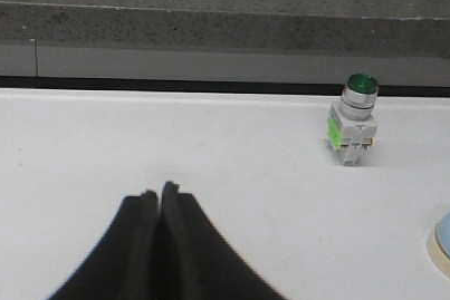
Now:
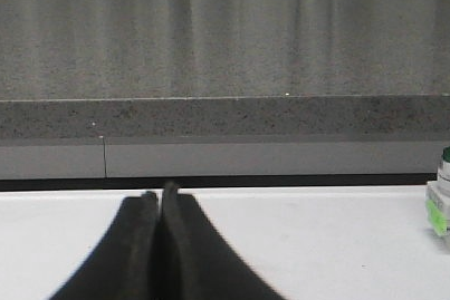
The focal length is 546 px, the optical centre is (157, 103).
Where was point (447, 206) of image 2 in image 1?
[344, 127]
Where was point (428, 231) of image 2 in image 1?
[326, 142]
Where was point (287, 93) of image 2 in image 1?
[218, 7]
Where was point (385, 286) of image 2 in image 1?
[281, 194]
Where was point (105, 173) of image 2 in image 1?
[35, 72]
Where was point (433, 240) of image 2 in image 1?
[329, 151]
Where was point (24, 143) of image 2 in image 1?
out of view
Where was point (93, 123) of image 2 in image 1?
[23, 26]
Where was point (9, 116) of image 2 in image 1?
out of view
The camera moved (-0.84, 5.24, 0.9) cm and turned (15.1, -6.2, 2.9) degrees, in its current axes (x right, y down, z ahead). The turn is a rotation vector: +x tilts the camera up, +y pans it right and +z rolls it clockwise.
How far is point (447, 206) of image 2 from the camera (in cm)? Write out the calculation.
Match in image 1: (344, 127)
Lens distortion: small
Corrected for the turn = (344, 127) rotated by (-15.1, 6.2, -2.9) degrees = (429, 269)
Parallax in y = 269 - 206 = 63 px
Pixels from centre = 269 - 103 = 166 px
Depth = (focal length · move down - pixels from centre · move ahead) / parallax = (546 · 5.24 - 166 · 0.9) / 63 = (2861.04 - 149.4) / 63 = 2711.64 / 63 = 43.0 cm
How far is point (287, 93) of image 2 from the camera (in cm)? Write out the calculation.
Match in image 1: (218, 7)
Lens distortion: small
Corrected for the turn = (218, 7) rotated by (-15.1, 6.2, -2.9) degrees = (277, 147)
Parallax in y = 147 - 93 = 54 px
Pixels from centre = 147 - 103 = 44 px
Depth = (focal length · move down - pixels from centre · move ahead) / parallax = (546 · 5.24 - 44 · 0.9) / 54 = (2861.04 - 39.6) / 54 = 2821.44 / 54 = 52.2 cm
